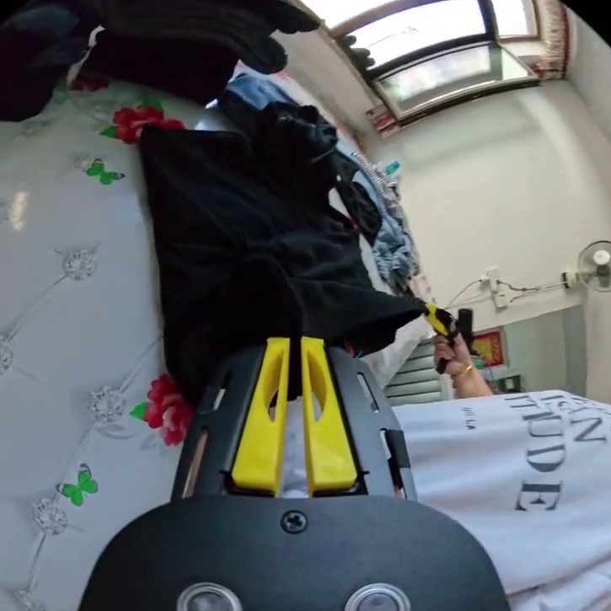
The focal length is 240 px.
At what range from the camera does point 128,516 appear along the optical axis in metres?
0.110

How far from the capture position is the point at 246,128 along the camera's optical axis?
43.8 cm

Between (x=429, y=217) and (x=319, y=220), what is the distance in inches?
68.12

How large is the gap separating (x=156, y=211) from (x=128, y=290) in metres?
0.093

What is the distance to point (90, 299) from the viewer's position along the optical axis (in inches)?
6.31

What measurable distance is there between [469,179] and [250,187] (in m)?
2.083

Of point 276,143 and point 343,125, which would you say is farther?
point 343,125

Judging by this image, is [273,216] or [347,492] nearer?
[347,492]

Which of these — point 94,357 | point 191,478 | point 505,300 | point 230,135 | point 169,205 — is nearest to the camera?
point 191,478

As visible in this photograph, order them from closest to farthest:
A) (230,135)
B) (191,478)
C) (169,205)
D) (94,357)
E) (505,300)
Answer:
(191,478)
(94,357)
(169,205)
(230,135)
(505,300)

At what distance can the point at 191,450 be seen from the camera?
0.060m

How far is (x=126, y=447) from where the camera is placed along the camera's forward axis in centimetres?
14.1

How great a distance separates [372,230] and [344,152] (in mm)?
406

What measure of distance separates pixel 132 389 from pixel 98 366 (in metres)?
0.038

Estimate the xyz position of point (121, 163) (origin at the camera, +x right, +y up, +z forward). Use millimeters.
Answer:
(-223, 185, 213)

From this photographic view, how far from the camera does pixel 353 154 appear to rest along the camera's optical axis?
0.992 meters

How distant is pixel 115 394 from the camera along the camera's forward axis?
152 mm

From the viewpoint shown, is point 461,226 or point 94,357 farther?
point 461,226

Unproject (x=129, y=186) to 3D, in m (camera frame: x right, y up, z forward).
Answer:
(-0.205, 0.149, 0.218)

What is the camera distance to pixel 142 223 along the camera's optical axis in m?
0.222

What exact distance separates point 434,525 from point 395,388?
229.0 cm

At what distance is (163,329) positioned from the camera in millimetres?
207

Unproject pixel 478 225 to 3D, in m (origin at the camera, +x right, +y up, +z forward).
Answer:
(1.394, 0.692, 1.593)
